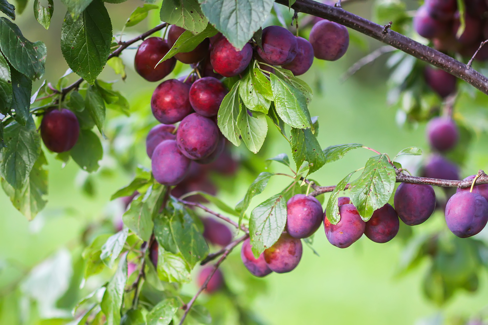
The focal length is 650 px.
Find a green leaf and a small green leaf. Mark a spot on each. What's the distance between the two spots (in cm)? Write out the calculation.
Green leaf: pixel (373, 186), depth ≈ 58.4 cm
Small green leaf: pixel (230, 115), depth ≈ 64.0 cm
Difference in the image plane ≈ 14.5 cm
Depth difference = 64.0 − 58.4 = 5.6 cm
Distance = √(difference in the image plane² + depth difference²) = √(14.5² + 5.6²) = 15.5 cm
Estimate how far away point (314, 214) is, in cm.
63.6
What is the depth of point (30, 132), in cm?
67.6
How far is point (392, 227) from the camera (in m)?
0.62
